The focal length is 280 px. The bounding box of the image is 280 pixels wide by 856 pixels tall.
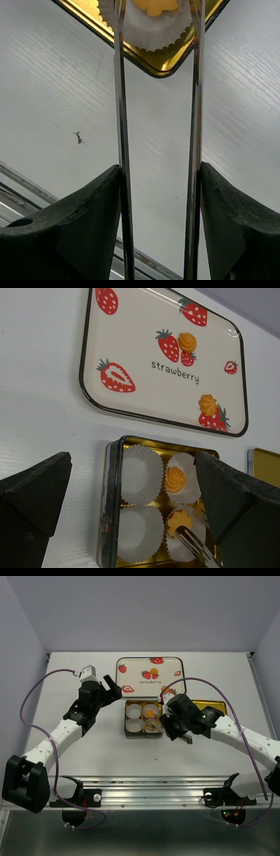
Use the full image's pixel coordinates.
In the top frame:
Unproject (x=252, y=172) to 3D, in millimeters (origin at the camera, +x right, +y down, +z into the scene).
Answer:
(113, 33, 269)

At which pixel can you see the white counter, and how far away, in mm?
[29,68], 264 mm

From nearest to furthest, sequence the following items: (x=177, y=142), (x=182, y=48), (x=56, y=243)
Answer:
(x=56, y=243) < (x=182, y=48) < (x=177, y=142)

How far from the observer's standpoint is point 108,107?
267 millimetres

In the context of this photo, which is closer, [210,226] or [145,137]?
[210,226]

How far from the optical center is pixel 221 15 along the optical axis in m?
0.23

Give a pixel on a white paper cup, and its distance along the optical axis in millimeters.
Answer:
(149, 29), 229 millimeters

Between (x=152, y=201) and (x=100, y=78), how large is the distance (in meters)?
0.14

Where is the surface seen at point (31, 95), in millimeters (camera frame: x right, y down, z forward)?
(-101, -42, 272)

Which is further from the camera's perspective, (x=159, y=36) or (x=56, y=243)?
(x=159, y=36)

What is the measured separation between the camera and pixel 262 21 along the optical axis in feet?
0.74

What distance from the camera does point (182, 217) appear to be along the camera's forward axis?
11.59 inches

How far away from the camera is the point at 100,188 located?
0.354 ft

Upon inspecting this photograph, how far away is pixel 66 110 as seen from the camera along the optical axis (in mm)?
273

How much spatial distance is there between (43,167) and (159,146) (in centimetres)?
12.1

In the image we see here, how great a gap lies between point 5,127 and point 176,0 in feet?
0.66

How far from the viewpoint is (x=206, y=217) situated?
0.395ft

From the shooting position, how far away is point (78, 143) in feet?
0.92
